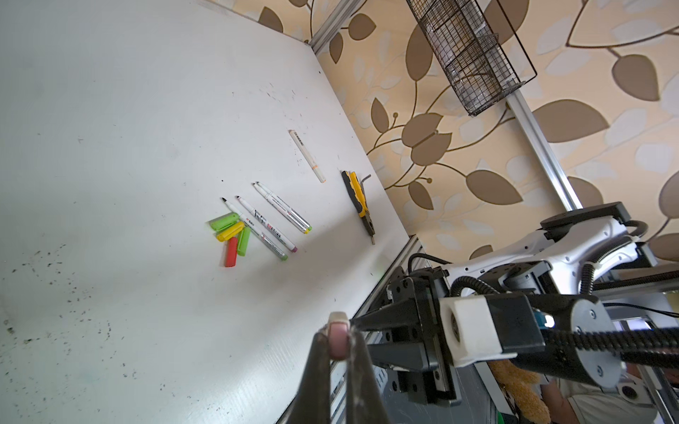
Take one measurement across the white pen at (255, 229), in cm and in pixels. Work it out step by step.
Real size ≈ 13.7 cm
Edge pixels: (221, 197), (286, 259)
Apparent size = √((286 - 221)² + (259 - 197)²) = 90 px
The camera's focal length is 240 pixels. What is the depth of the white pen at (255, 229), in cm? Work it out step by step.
Depth = focal length · real size / apparent size = 240 · 13.7 / 90 = 36.5 cm
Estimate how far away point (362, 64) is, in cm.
80.4
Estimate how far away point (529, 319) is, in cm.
13.7
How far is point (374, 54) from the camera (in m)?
0.775
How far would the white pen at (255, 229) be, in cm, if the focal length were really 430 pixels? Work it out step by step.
Depth = focal length · real size / apparent size = 430 · 13.7 / 90 = 65.5 cm
